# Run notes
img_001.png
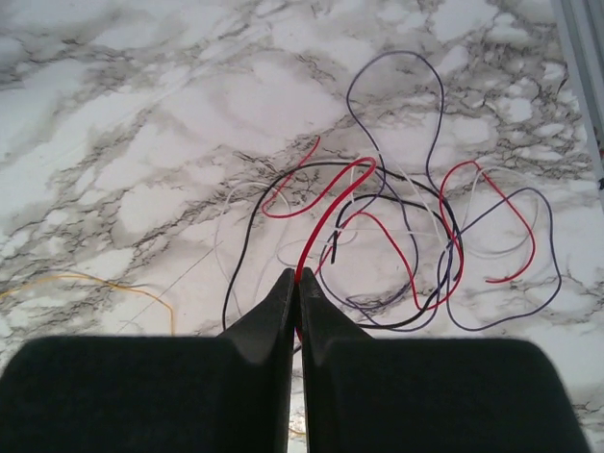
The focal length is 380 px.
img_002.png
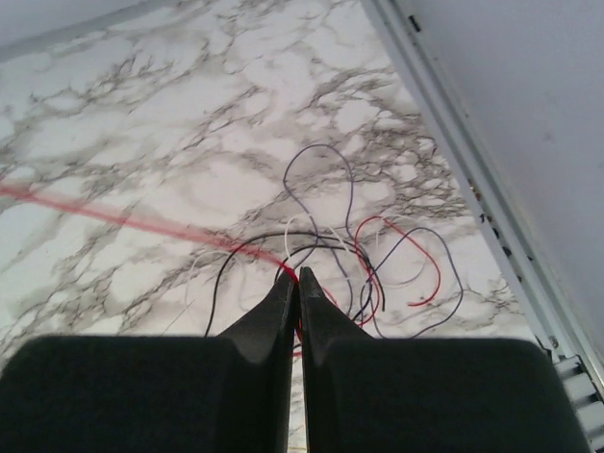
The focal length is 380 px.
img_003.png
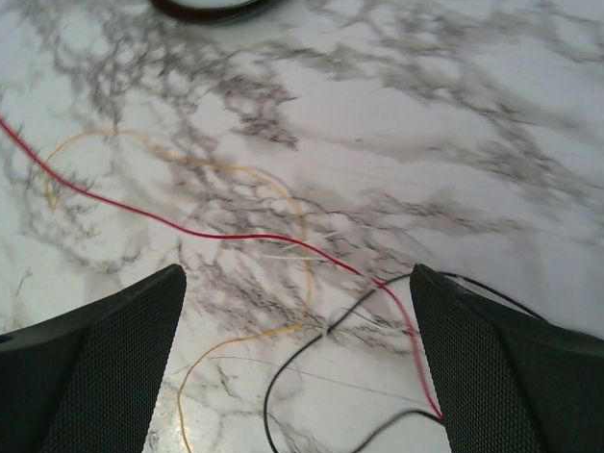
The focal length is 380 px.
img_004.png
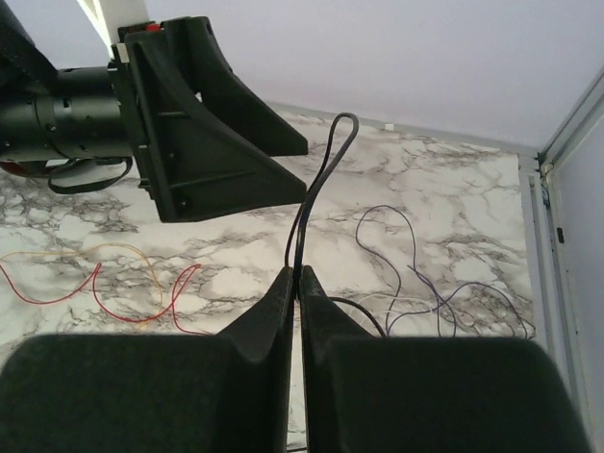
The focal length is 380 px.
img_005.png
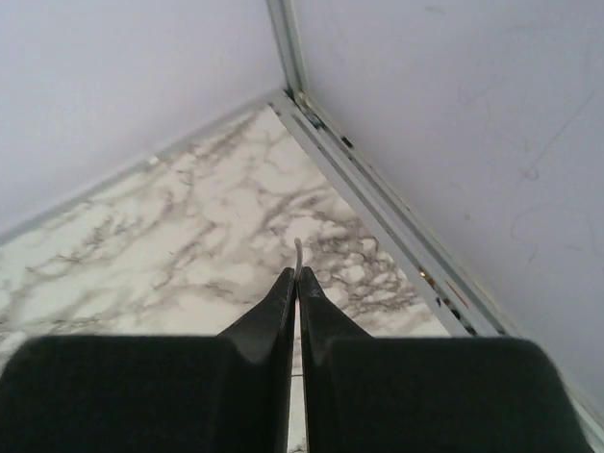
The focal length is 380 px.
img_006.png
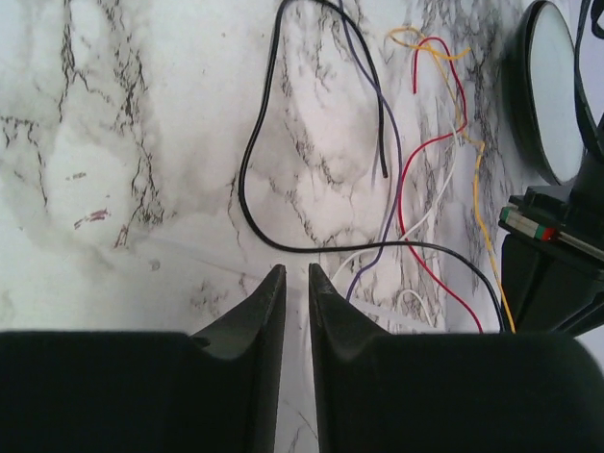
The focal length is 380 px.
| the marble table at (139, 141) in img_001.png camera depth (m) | 0.348 |
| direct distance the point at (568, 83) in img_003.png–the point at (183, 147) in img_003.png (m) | 0.345 |
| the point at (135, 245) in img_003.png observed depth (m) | 0.346 |
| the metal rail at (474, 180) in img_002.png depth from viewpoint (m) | 0.458 |
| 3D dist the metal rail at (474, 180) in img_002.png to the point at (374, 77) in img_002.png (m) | 0.182 |
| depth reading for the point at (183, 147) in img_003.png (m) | 0.372 |
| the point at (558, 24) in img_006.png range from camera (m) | 0.414 |
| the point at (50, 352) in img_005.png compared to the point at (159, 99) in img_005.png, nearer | point at (50, 352) in img_005.png |
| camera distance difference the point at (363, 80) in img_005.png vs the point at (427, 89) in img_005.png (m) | 0.110 |
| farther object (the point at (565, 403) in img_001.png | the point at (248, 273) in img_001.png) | point at (248, 273) in img_001.png |
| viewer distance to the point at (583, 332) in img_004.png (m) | 0.503 |
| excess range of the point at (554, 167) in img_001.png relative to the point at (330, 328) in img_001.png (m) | 0.240 |
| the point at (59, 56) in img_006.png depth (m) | 0.126 |
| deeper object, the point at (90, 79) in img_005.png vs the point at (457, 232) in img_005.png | point at (90, 79) in img_005.png |
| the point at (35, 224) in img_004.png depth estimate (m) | 0.563 |
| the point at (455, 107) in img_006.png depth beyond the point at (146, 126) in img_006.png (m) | 0.164 |
